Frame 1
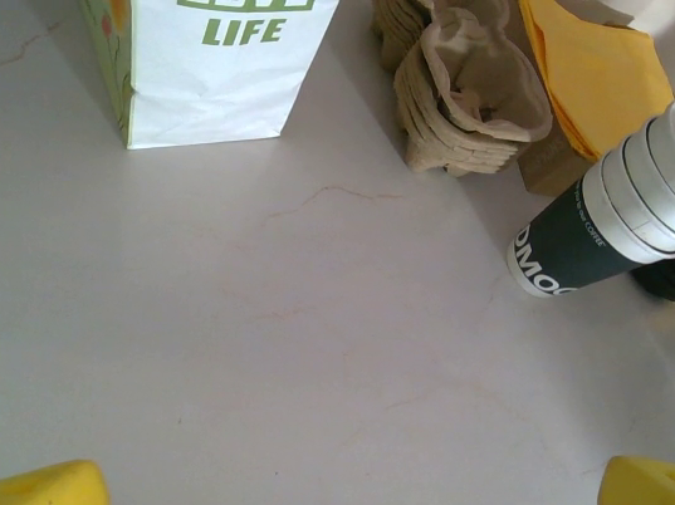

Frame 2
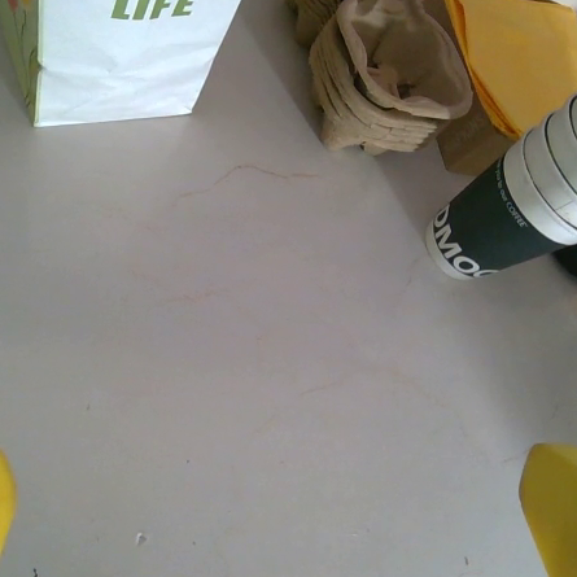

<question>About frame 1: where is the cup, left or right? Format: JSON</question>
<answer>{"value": "right"}</answer>
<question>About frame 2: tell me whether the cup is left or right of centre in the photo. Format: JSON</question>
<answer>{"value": "right"}</answer>
